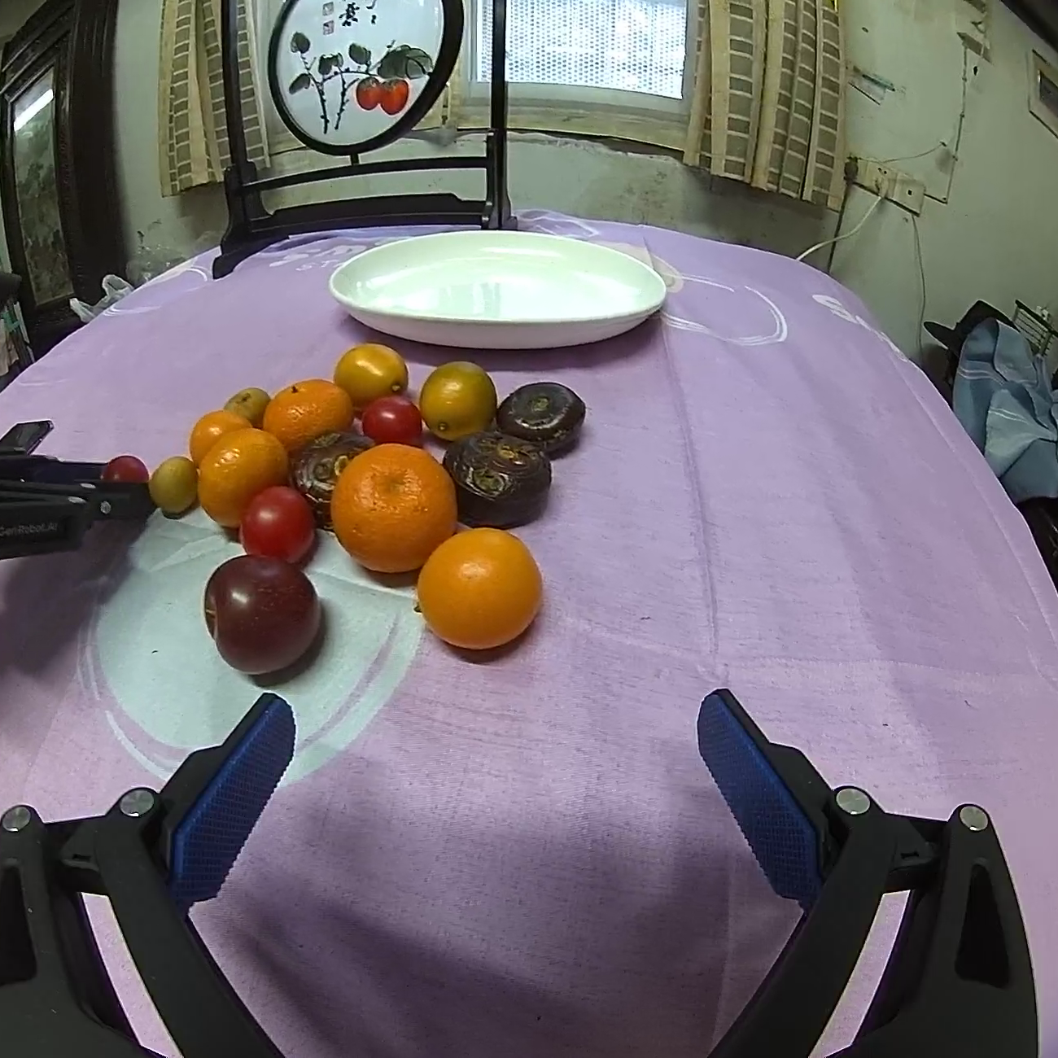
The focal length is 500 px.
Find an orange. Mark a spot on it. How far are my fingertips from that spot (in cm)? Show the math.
Where the fingertips would meet: at (503, 692), depth ≈ 12.9 cm
Orange: at (394, 497), depth ≈ 16.4 cm
Forward = object depth − fingertip depth = 16.4 − 12.9 = 3.5 cm
Right of the fingertips ≈ -3.6 cm
Down from the fingertips ≈ -5.5 cm
Straight-line distance = √(forward² + right² + down²) = √(3.5² + (-3.6)² + (-5.5)²) = 7.4 cm
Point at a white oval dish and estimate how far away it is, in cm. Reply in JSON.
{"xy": [448, 288], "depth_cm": 37.5}
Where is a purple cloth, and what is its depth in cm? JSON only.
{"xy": [497, 857], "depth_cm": 11.9}
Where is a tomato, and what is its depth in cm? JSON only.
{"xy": [276, 526], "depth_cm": 17.2}
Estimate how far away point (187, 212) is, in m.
1.013
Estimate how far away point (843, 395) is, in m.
0.279
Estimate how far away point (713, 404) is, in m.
0.262
